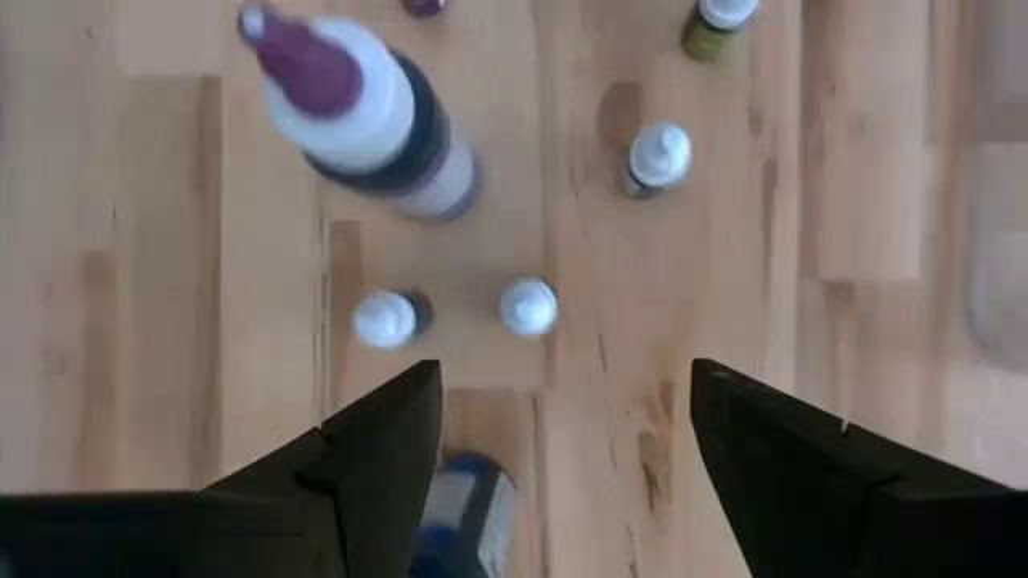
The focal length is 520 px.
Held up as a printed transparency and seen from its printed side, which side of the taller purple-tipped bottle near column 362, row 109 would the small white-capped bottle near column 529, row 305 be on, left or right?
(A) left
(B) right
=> B
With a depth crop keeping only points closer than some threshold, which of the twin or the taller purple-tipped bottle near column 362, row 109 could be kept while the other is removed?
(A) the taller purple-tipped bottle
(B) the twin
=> A
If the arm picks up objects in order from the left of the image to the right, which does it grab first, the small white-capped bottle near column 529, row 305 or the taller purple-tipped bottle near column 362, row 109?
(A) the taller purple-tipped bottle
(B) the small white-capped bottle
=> A
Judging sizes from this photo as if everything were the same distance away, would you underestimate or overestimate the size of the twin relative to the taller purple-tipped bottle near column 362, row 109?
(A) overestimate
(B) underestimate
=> B
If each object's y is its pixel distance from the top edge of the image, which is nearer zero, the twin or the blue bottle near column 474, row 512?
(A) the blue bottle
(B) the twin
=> B
